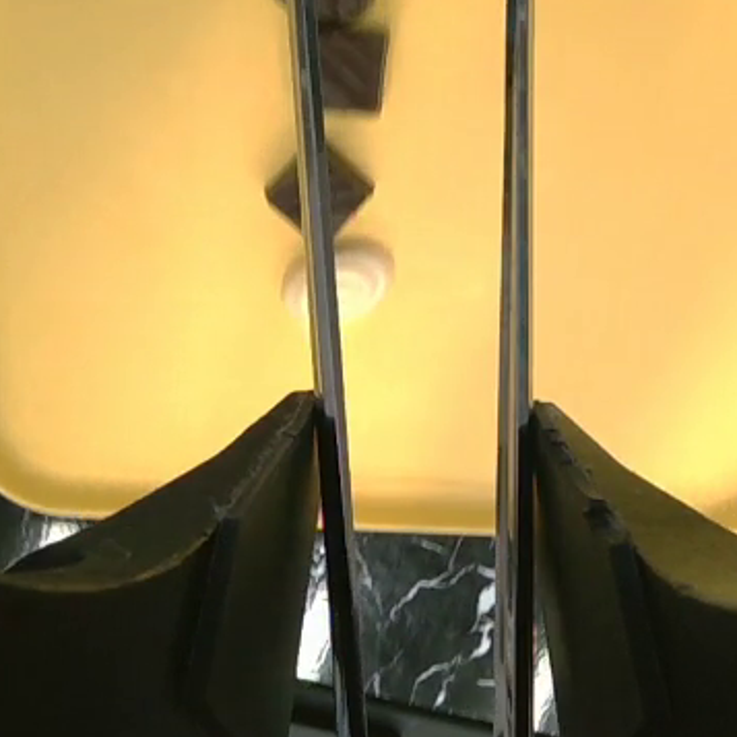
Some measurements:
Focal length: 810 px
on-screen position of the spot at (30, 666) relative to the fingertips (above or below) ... below
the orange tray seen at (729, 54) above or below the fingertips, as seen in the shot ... above
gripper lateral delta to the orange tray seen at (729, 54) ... right: 0.097 meters
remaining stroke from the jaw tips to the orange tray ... 0.152 meters
